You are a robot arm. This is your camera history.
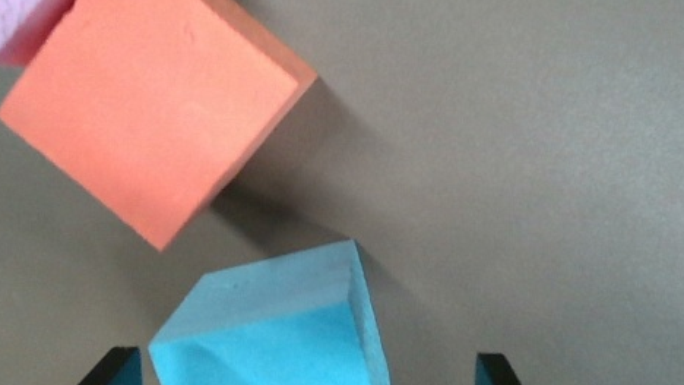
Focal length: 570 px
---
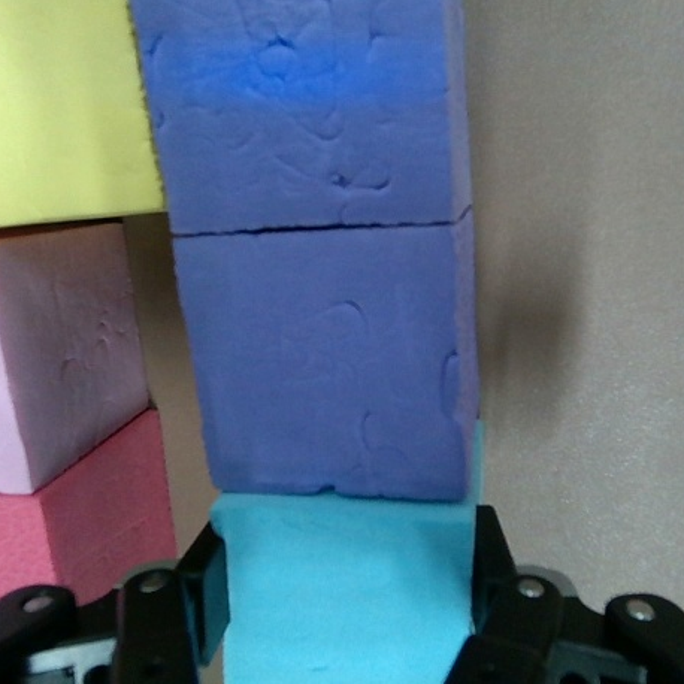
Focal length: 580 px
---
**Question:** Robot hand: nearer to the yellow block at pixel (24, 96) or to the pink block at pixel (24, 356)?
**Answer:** The pink block

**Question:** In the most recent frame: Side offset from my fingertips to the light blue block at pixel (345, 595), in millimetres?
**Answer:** 1 mm to the left

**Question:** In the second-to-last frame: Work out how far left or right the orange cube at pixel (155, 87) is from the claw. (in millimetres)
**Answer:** 40 mm to the left

